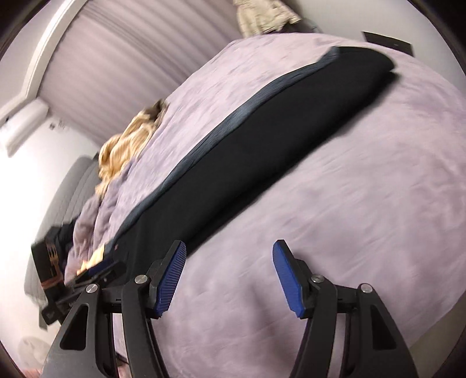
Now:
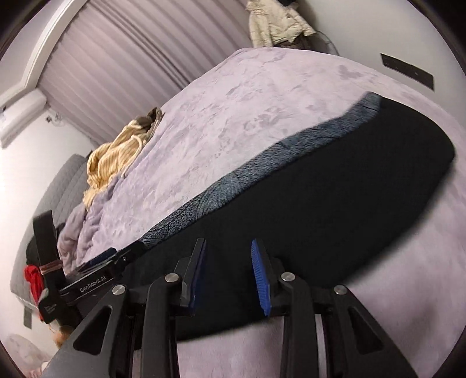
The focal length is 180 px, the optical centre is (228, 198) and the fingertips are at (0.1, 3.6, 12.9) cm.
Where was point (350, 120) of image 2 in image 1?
[320, 63]
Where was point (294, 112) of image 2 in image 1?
[284, 70]
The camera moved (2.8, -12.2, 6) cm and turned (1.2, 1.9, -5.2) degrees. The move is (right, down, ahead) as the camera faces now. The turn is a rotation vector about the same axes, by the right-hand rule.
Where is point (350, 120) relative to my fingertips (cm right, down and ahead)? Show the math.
Same point in image 1: (320, 63)
Lens distortion: too large to triangulate
Estimated depth ≈ 17.0 cm
Right of the camera ≈ 15.3 cm
Down from the camera ≈ -9.8 cm
From the fingertips = (right, down, depth) - fingertips = (15.3, -9.8, 17.0) - (0.1, 3.6, 12.9) = (15.2, -13.4, 4.1) cm
Would the fingertips close on that exact spot? no
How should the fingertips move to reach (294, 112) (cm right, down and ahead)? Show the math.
Same point in image 1: (284, 70)
Lens distortion: too large to triangulate
Estimated depth ≈ 25.5 cm
Right of the camera ≈ 10.9 cm
Down from the camera ≈ -14.2 cm
From the fingertips = (right, down, depth) - fingertips = (10.9, -14.2, 25.5) - (0.1, 3.6, 12.9) = (10.8, -17.8, 12.6) cm
Would the fingertips close on that exact spot? no
